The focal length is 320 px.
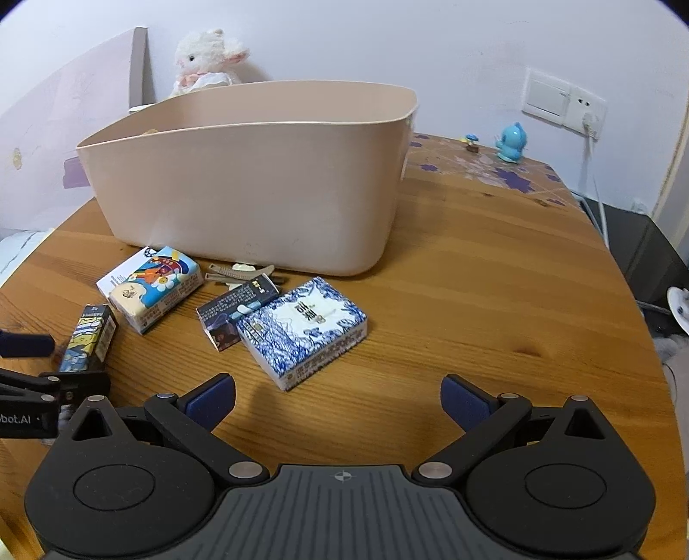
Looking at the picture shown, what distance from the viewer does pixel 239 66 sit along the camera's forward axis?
490 millimetres

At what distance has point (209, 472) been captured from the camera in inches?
2.13

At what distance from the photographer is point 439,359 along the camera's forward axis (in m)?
0.190

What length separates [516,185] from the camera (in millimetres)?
383

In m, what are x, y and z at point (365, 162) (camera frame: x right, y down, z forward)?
(0.013, -0.076, 0.163)

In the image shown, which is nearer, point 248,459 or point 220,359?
point 248,459

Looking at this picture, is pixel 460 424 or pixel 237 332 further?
pixel 237 332

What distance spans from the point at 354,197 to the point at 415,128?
17.74 inches

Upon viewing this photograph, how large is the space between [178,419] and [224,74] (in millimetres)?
579

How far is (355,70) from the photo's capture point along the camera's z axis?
0.467 m

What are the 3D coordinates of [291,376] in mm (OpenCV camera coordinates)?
(-27, 39, 170)

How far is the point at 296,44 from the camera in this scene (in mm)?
445

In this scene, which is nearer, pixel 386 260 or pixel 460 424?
pixel 460 424

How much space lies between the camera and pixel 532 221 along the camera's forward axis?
31.5 centimetres

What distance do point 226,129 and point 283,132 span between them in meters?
0.034

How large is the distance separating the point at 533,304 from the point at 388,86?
0.251m

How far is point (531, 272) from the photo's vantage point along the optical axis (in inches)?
9.92
